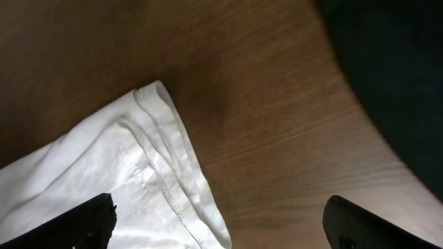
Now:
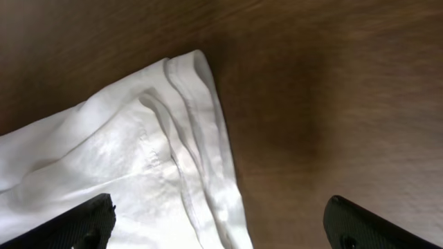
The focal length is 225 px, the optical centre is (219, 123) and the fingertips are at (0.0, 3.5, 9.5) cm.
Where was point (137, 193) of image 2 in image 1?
[124, 201]
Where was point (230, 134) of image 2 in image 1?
[191, 136]
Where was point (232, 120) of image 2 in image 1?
[190, 126]
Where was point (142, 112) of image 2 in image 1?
[120, 133]
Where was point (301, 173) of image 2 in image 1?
[245, 154]
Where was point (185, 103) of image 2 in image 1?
[153, 120]
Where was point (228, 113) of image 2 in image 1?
[187, 122]
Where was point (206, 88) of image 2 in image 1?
[168, 106]
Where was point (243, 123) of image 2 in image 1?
[197, 127]
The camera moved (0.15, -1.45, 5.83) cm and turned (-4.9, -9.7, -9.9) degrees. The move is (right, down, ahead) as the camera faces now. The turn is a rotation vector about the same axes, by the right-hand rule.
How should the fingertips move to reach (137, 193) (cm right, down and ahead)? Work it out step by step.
Match in image 1: (124, 201)
Lens distortion: small
Without the rotation = (124, 201) rotated by (4.9, 9.7, 9.9) degrees = (158, 163)
Parallax in y = 163 - 193 = -30 px
Pixels from centre = 163 - 123 = 40 px
Depth = (focal length * move down - pixels from centre * move ahead) / parallax = (225 * (-1.45) - 40 * 5.83) / (-30) = (-326.25 - 233.2) / (-30) = -559.45 / (-30) = 18.6 cm
Right of the camera = (x - centre x) * depth / focal length = (137 - 219) * 18.6 / 225 = -6.8 cm
Down from the camera = (y - centre y) * depth / focal length = (193 - 123) * 18.6 / 225 = 5.8 cm
From the fingertips = (right, down, depth) - fingertips = (-6.8, 5.8, 18.6) - (0.0, 3.5, 9.5) = (-6.8, 2.3, 9.1) cm
Between the fingers? no
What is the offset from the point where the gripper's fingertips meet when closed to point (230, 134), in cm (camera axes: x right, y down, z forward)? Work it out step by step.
Match in image 1: (191, 136)
Lens distortion: small
Without the rotation = (191, 136) rotated by (4.9, 9.7, 9.9) degrees = (229, 115)
Parallax in y = 115 - 134 = -19 px
Pixels from centre = 115 - 123 = -8 px
Depth = (focal length * move down - pixels from centre * move ahead) / parallax = (225 * (-1.45) - (-8) * 5.83) / (-19) = (-326.25 - (-46.64)) / (-19) = -279.61 / (-19) = 14.7 cm
Right of the camera = (x - centre x) * depth / focal length = (230 - 219) * 14.7 / 225 = 0.7 cm
Down from the camera = (y - centre y) * depth / focal length = (134 - 123) * 14.7 / 225 = 0.7 cm
From the fingertips = (right, down, depth) - fingertips = (0.7, 0.7, 14.7) - (0.0, 3.5, 9.5) = (0.7, -2.8, 5.2) cm
Between the fingers? no
